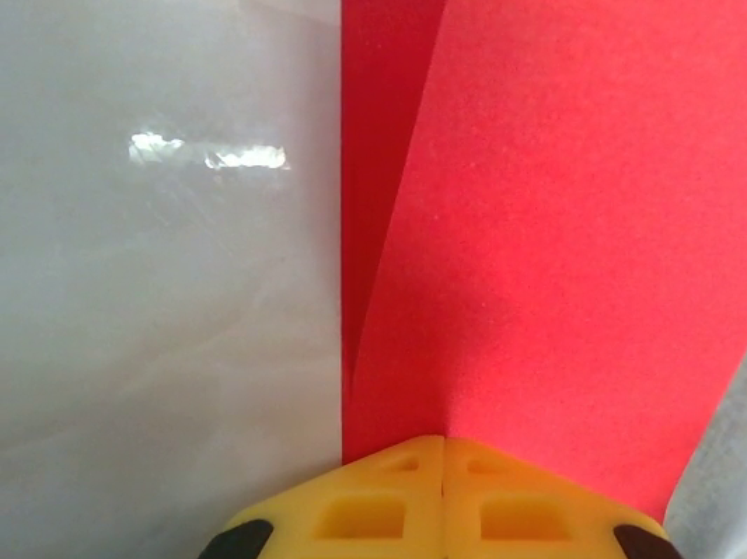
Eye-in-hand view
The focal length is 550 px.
Teleop check: in the wrist view, should I jog up or down to line up with the red paper seen at (639,123), and how far (mm)? Just the number. Count down as positive.
Answer:
-53
tcp to the red paper seen at (639,123) along the approach axis, how far
(Unit: mm) Just the number.
Answer:
21
can u tell if the red paper seen at (639,123) is left or right of gripper
Answer:
right
